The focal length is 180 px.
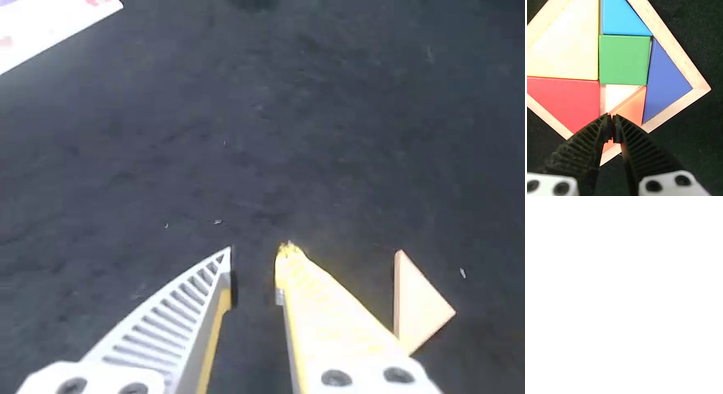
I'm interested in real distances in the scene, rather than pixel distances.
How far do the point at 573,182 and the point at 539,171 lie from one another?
18mm

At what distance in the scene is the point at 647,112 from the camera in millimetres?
149

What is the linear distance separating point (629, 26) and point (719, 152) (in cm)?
13.8

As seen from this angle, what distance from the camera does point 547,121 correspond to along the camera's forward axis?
15.6cm

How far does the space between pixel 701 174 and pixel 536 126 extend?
162mm

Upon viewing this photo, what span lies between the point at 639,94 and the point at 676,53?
0.131 ft

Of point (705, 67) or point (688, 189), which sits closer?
point (688, 189)

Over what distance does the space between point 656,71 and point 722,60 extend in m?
0.05

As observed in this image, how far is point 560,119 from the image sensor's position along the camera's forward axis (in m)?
0.16

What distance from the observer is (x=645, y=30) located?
12.6 cm

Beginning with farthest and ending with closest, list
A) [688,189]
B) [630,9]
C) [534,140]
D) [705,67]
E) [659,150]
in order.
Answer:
[534,140], [705,67], [630,9], [659,150], [688,189]

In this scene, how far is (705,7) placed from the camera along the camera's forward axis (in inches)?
4.96

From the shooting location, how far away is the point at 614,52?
0.428 feet

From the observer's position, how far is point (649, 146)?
0.326ft

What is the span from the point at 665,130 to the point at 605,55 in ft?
0.28

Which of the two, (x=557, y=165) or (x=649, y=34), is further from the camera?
(x=649, y=34)

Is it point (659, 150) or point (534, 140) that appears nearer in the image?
point (659, 150)

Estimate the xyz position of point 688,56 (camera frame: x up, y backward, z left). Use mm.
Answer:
(31, -139, -47)

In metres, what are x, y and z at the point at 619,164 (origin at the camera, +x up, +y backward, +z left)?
(-0.064, -0.179, 0.005)

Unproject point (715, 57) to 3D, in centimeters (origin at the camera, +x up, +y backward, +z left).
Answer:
(3.1, -13.9, -6.7)

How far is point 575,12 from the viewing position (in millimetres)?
124

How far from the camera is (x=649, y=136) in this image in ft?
0.35

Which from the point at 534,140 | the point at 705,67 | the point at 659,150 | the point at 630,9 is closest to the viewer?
the point at 659,150
